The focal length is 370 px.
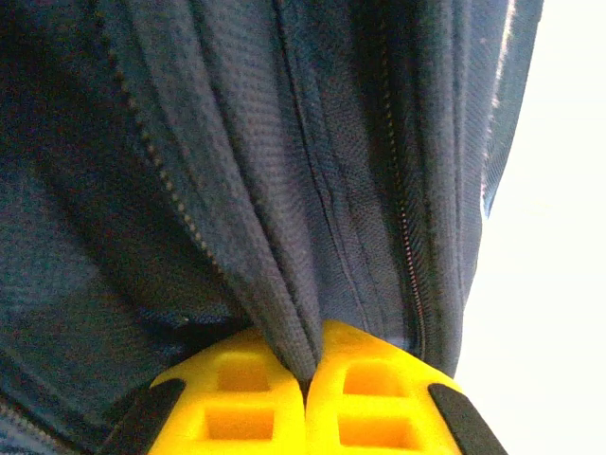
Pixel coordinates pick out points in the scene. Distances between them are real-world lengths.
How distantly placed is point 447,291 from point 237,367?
1.97 inches

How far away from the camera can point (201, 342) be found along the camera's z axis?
83 mm

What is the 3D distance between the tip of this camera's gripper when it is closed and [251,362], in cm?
2.6

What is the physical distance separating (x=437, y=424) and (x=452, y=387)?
0.42 inches

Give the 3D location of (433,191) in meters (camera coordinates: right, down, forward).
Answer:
(0.025, -0.006, 0.070)

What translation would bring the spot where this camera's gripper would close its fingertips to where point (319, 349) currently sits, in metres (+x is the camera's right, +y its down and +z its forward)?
(0.002, -0.006, -0.025)

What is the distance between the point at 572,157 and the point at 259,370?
0.62 m

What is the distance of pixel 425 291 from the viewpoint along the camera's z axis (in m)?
0.09

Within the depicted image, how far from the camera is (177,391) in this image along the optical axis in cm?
6.1

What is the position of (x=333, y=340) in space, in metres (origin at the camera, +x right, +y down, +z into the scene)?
(0.007, 0.025, 0.079)

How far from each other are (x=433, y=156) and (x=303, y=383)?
48mm

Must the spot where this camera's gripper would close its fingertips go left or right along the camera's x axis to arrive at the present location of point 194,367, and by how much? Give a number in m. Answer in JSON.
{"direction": "left", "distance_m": 0.021}

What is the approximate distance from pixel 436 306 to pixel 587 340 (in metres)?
0.63

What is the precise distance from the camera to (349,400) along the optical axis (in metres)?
0.06

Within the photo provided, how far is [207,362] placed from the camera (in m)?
0.07

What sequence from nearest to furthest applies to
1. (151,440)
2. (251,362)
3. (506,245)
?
(151,440)
(251,362)
(506,245)

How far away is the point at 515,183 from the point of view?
642 millimetres

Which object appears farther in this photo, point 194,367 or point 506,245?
point 506,245

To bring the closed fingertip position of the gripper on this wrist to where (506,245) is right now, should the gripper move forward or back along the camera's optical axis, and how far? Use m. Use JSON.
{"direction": "forward", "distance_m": 0.554}

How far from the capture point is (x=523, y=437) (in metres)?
0.53

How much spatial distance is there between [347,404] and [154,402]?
3.0 cm

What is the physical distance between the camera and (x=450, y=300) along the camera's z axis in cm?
8.8

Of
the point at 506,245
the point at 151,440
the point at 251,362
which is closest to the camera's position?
the point at 151,440

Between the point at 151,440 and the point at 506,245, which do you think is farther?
the point at 506,245

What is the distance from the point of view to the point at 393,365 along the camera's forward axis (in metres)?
0.07

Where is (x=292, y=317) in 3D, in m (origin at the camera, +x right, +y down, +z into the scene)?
(-0.002, 0.016, 0.064)

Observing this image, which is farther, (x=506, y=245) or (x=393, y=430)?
(x=506, y=245)
